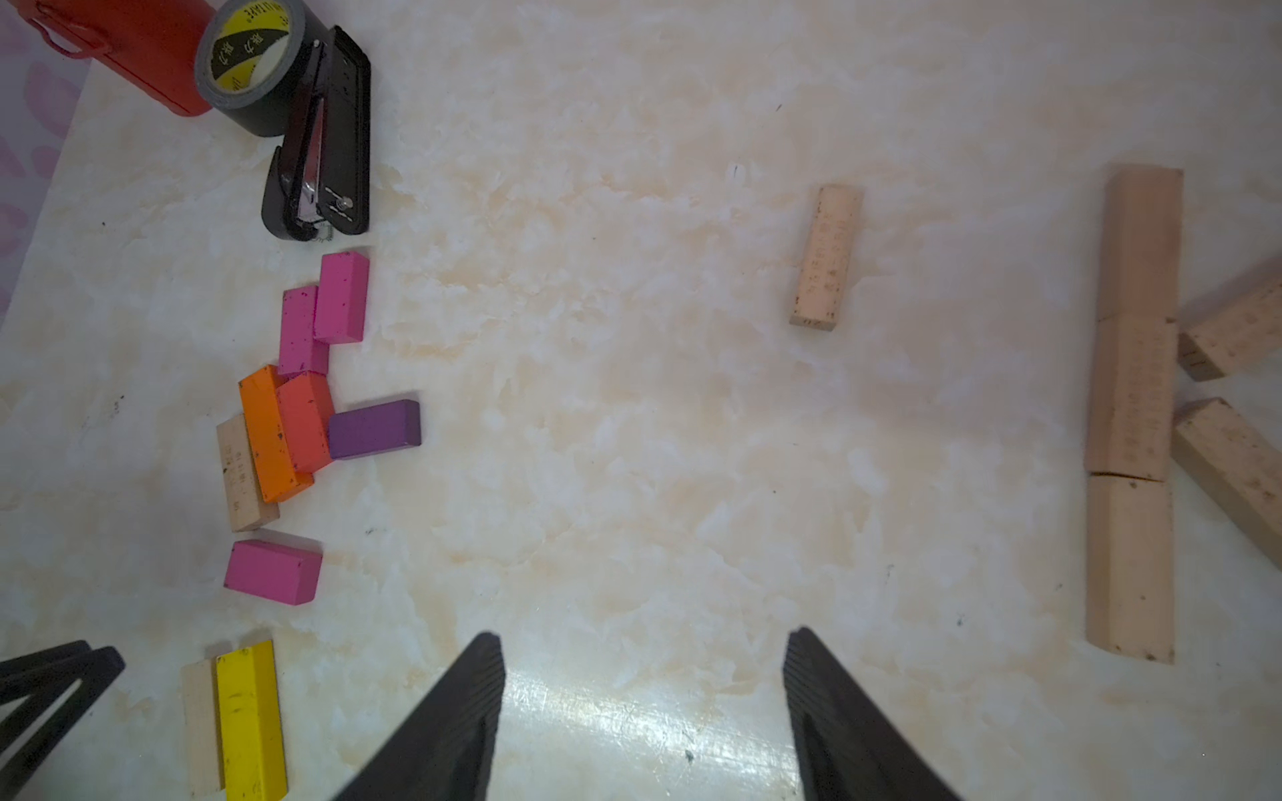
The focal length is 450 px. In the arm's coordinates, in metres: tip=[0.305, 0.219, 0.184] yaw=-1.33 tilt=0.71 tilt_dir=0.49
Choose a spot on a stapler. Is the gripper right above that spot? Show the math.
Stapler: at (322, 139)
Where the gripper would land: (699, 565)
Offset right in the image ≈ -0.263 m
Offset up in the image ≈ 0.274 m
Image right, in the arm's axes = (cos(yaw), sin(yaw)) = (cos(-1.33), sin(-1.33)) = (0.238, -0.971)
Image up, in the arm's axes = (-sin(yaw), cos(yaw)) = (0.971, 0.238)
Move = offset right × image right + offset up × image up = -0.263 × (0.238, -0.971) + 0.274 × (0.971, 0.238) = (0.203, 0.321) m
Target = tip + move = (0.305, 0.219) + (0.203, 0.321) = (0.508, 0.540) m
Length of the move = √(0.203² + 0.321²) = 0.380 m
Lined up (within 0.02 m)? 0.380 ≥ 0.02, so no
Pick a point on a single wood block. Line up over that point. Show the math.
Single wood block: at (826, 255)
Where the gripper would land: (699, 565)
Offset right in the image ≈ 0.078 m
Offset up in the image ≈ 0.162 m
Image right, in the arm's axes = (cos(yaw), sin(yaw)) = (cos(-1.33), sin(-1.33)) = (0.238, -0.971)
Image up, in the arm's axes = (-sin(yaw), cos(yaw)) = (0.971, 0.238)
Move = offset right × image right + offset up × image up = 0.078 × (0.238, -0.971) + 0.162 × (0.971, 0.238) = (0.176, -0.037) m
Target = tip + move = (0.305, 0.219) + (0.176, -0.037) = (0.481, 0.182) m
Length of the move = √(0.176² + (-0.037)²) = 0.180 m
Lined up before moving (within 0.02 m)? 0.180 ≥ 0.02, so no
